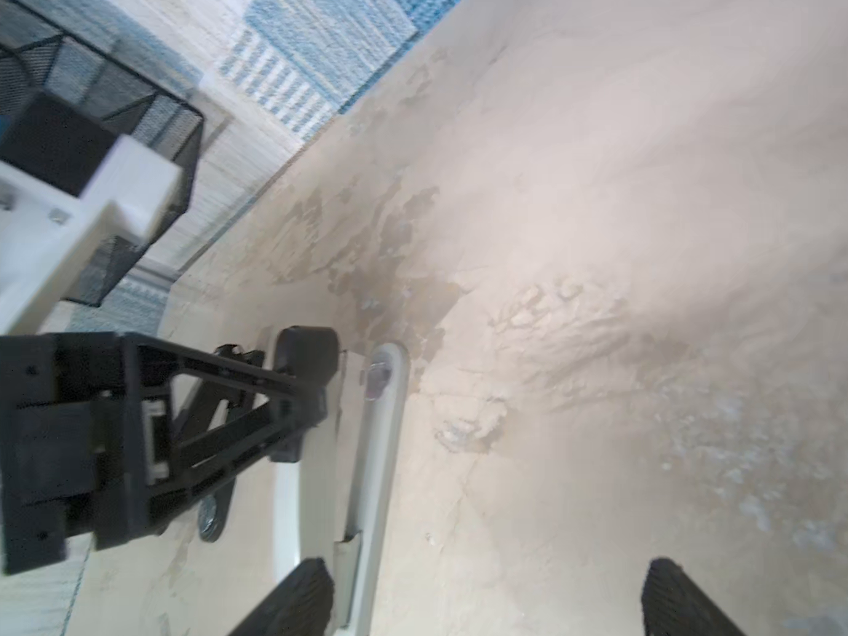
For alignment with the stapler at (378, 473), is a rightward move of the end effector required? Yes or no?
no
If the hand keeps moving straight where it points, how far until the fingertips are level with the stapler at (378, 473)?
About 0.117 m, forward only.
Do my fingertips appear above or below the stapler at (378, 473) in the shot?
The fingertips appear below the stapler at (378, 473) in the shot.
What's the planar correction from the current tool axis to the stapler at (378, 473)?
You'd move 0.058 m left and 0.074 m down.
